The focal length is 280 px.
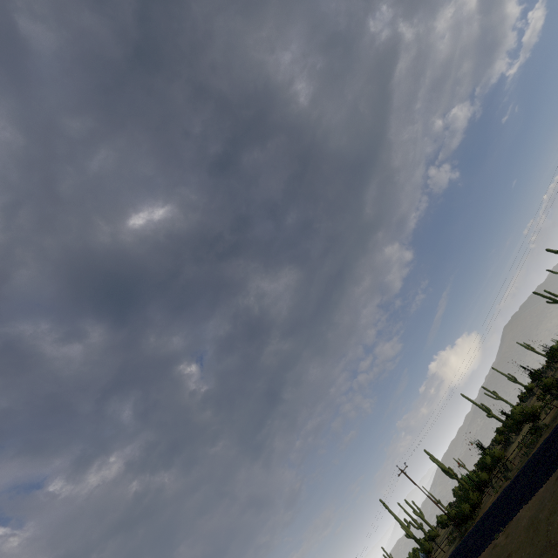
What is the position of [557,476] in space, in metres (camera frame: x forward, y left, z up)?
(15.07, -15.05, -10.67)

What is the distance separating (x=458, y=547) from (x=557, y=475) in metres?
21.8

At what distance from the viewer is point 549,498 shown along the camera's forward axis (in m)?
14.4

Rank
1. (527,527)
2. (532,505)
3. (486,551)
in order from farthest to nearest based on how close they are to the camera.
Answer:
(486,551), (532,505), (527,527)

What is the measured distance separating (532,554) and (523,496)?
7523 mm

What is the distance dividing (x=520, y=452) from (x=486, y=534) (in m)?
12.0

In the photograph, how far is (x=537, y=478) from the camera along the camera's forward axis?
17766 mm

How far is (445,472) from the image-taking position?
49.5m

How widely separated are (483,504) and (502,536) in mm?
18123

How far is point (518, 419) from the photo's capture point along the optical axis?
37.7 meters

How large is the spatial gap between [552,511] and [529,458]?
13827 mm

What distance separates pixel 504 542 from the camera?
16531 mm

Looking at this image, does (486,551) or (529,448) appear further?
(529,448)

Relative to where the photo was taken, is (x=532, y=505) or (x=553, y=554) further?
(x=532, y=505)

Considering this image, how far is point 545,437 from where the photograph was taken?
22953mm

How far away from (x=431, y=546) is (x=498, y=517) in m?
39.3

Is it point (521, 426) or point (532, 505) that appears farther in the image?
point (521, 426)

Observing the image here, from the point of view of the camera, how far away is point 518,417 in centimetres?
3809

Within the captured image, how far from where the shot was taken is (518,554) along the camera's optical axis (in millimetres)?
13820

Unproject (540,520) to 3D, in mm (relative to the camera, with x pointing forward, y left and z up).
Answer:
(13664, -12831, -11849)

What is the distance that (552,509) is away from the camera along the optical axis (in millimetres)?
13258

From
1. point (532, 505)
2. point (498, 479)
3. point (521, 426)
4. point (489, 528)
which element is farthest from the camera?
point (521, 426)

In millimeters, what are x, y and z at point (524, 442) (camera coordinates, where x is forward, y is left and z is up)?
(28625, -25181, -16772)
